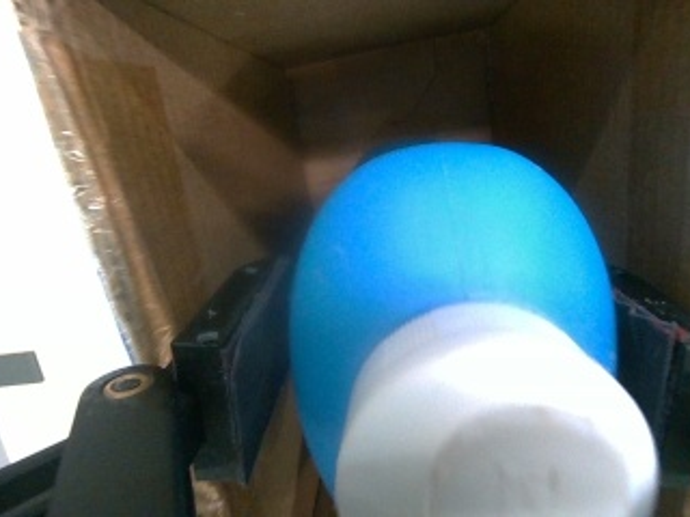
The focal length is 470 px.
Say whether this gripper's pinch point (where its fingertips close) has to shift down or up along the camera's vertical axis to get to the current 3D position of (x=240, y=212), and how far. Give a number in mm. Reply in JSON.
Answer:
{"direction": "up", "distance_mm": 21}

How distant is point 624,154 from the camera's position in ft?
0.329

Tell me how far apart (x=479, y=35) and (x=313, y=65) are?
8.2 cm

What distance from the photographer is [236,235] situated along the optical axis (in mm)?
134

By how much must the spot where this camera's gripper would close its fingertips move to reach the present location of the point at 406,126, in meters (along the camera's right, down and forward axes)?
(0.013, -0.076, 0.127)

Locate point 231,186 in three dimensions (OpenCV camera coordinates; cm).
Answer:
(-3.2, -2.1, 13.7)

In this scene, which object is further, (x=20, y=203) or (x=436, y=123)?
(x=20, y=203)

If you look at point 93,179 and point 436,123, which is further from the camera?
point 436,123

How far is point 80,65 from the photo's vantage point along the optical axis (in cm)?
7.8

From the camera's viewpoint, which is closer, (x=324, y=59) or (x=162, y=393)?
(x=162, y=393)

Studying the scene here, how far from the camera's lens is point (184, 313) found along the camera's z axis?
0.269 feet

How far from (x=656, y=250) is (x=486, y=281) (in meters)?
0.038

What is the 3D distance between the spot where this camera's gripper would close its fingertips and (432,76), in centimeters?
15.7

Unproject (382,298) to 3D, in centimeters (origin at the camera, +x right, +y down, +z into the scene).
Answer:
(0.5, 0.5, 6.4)

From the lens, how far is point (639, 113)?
9.2 centimetres

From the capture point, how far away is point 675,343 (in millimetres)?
64

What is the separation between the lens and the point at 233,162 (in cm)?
14.2

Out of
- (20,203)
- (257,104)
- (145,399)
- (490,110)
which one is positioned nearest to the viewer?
(145,399)

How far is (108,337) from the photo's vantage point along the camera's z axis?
297 mm

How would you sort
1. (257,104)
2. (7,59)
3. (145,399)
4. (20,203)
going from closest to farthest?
1. (145,399)
2. (257,104)
3. (7,59)
4. (20,203)

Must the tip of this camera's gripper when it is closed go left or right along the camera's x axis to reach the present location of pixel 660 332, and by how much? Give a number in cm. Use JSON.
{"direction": "right", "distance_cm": 2.9}

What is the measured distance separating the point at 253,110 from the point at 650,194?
13.0 cm

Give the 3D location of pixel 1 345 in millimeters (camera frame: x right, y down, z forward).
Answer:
(-213, 54, 306)

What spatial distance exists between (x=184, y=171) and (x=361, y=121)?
0.149 metres

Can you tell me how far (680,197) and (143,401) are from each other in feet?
0.312

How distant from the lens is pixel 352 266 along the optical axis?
67mm
